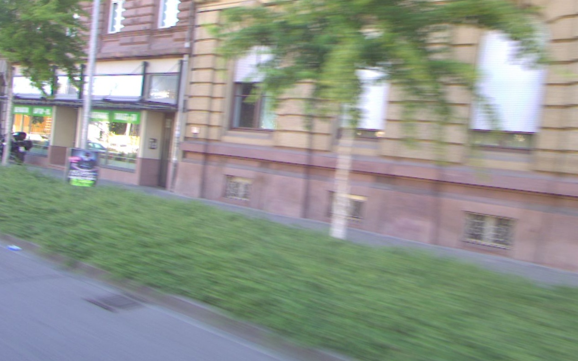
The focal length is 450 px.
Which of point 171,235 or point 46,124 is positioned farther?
point 46,124

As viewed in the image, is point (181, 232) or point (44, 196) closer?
point (181, 232)

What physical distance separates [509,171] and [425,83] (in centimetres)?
513

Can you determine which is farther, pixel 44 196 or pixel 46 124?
pixel 46 124

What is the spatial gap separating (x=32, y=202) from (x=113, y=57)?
392 inches

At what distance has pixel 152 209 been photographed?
7392mm

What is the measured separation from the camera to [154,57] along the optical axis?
1548cm

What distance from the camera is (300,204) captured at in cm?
1151

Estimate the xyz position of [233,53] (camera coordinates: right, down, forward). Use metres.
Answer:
(-0.68, -1.54, 5.74)

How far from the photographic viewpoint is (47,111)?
1967cm

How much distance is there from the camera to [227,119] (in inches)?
546

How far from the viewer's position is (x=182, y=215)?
7.43m

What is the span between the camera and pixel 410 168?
982cm

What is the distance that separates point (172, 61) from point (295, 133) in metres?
5.67

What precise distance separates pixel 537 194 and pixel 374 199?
346 centimetres

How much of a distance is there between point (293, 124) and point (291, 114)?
0.28 m

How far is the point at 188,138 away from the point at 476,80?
11.0 metres

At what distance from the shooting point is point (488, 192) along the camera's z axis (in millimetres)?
9122

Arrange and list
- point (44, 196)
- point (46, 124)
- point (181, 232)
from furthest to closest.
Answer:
point (46, 124) > point (44, 196) > point (181, 232)

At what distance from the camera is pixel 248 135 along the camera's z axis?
1333cm

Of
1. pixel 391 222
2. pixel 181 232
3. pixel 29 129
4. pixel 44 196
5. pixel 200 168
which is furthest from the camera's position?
pixel 29 129

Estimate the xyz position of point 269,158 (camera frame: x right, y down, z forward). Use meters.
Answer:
(-0.53, -0.57, 12.42)

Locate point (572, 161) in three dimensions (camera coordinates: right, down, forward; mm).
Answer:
(5262, -340, 8023)
